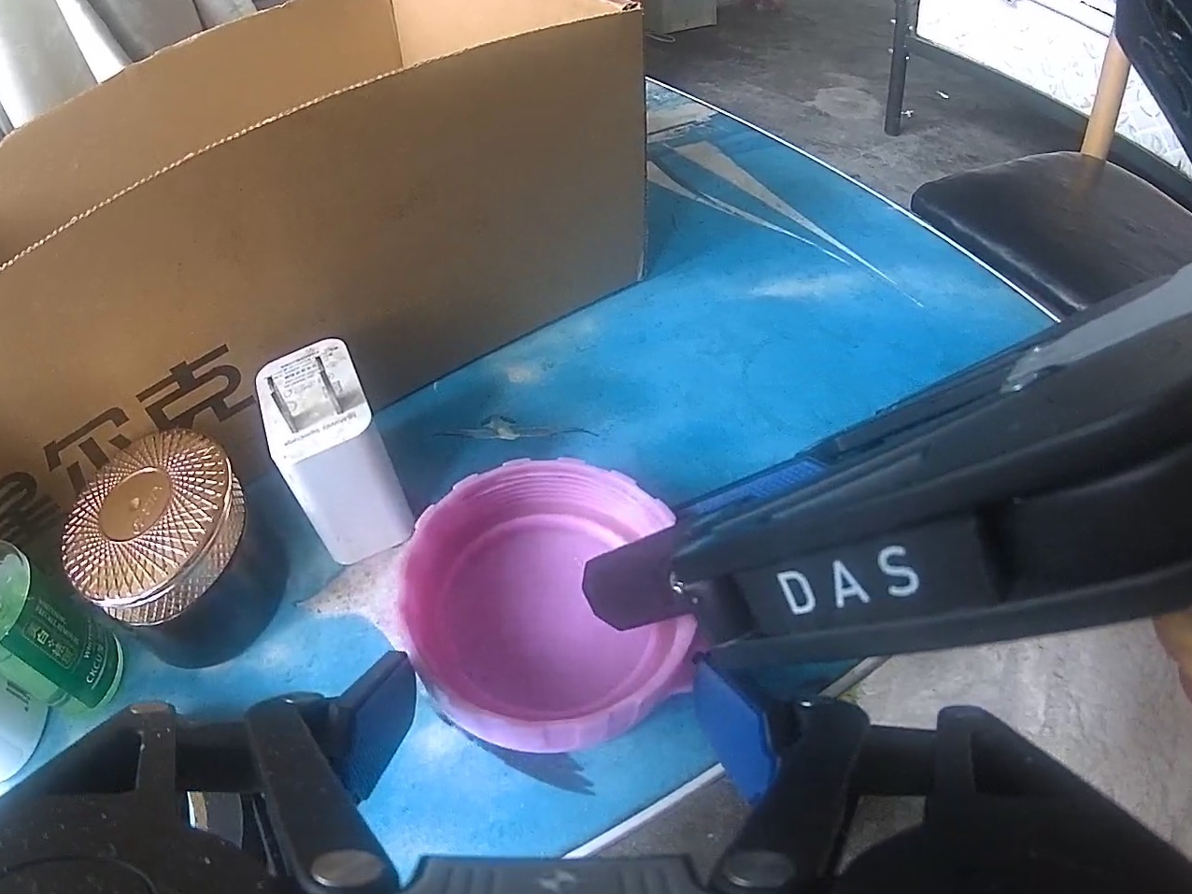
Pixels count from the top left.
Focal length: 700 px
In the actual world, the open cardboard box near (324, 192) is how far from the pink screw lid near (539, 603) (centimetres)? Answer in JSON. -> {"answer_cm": 12.3}
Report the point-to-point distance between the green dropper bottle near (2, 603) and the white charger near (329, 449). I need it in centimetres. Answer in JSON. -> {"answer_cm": 9.9}
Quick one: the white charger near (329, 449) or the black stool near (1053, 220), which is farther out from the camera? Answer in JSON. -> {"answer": "black stool"}
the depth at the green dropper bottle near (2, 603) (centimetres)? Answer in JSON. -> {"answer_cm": 13.6}
